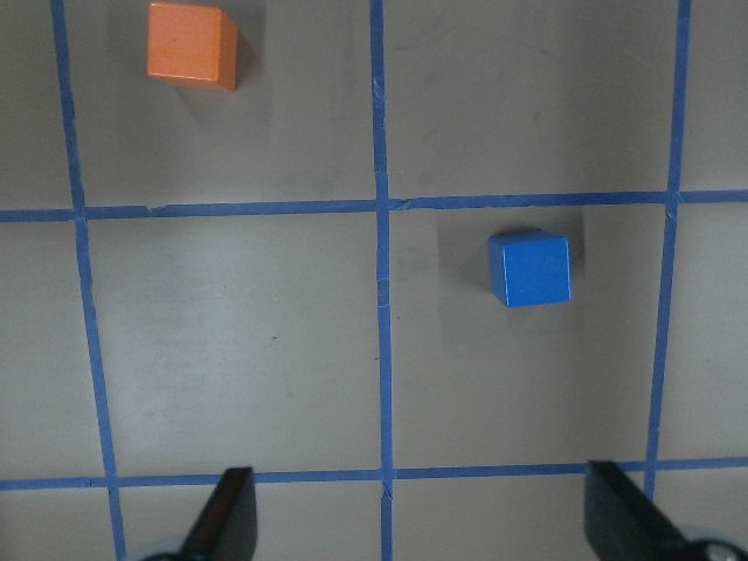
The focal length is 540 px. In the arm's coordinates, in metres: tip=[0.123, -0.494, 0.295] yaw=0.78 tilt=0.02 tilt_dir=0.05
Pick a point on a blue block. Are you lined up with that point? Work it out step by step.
Blue block: at (531, 271)
Going straight down, the gripper lands at: (387, 306)
Gap right in the image ≈ 0.104 m
Gap up in the image ≈ 0.032 m
Image right, in the arm's axes = (cos(yaw), sin(yaw)) = (cos(0.78), sin(0.78)) = (0.711, 0.703)
Image up, in the arm's axes = (-sin(yaw), cos(yaw)) = (-0.703, 0.711)
Move = gap right × image right + gap up × image up = 0.104 × (0.711, 0.703) + 0.032 × (-0.703, 0.711) = (0.051, 0.096) m
Goal = tip + move = (0.123, -0.494) + (0.051, 0.096) = (0.174, -0.398) m
Length of the move = √(0.051² + 0.096²) = 0.109 m
Lined up (within 0.02 m)? 0.109 ≥ 0.02, so no
